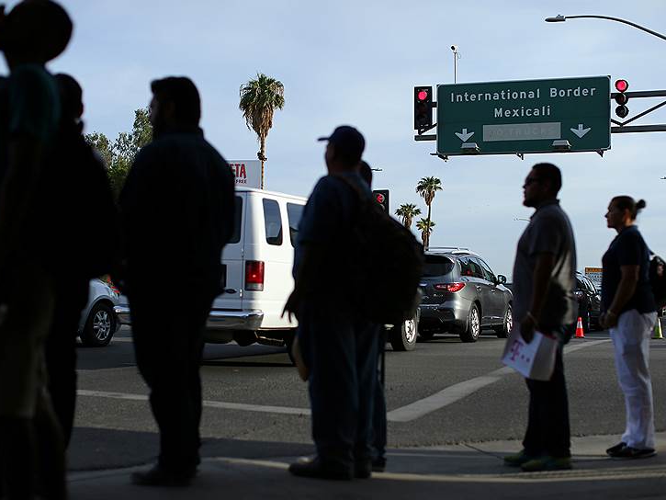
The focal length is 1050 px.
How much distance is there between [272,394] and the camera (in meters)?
9.89

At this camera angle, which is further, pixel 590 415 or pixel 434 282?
pixel 434 282

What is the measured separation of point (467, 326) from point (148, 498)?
14.6 metres

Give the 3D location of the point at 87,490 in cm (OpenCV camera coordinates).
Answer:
(-114, 112, 488)

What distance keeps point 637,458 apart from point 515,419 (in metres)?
1.87

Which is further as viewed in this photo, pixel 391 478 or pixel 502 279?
pixel 502 279

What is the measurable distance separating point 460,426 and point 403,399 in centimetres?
173

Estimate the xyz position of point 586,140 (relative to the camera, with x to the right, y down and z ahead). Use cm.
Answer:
(683, -296, 2841)

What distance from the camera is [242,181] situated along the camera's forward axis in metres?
30.8

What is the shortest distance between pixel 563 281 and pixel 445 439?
181 cm

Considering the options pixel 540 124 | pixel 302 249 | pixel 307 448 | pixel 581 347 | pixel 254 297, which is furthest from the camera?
pixel 540 124

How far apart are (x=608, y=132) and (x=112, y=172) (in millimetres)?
43095

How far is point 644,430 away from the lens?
6746 mm

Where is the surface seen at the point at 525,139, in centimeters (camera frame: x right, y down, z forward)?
(530, -304, 2898)

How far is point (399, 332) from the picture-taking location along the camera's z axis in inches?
624

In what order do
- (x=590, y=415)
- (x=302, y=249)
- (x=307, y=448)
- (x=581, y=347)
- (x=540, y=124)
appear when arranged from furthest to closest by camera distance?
(x=540, y=124)
(x=581, y=347)
(x=590, y=415)
(x=307, y=448)
(x=302, y=249)

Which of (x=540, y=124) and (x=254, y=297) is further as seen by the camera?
(x=540, y=124)

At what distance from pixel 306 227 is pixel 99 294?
11.1 m

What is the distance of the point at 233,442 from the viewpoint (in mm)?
7079

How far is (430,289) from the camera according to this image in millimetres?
18615

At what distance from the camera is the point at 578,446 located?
730 centimetres

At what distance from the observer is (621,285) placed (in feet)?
22.1

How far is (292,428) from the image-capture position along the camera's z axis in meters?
7.77
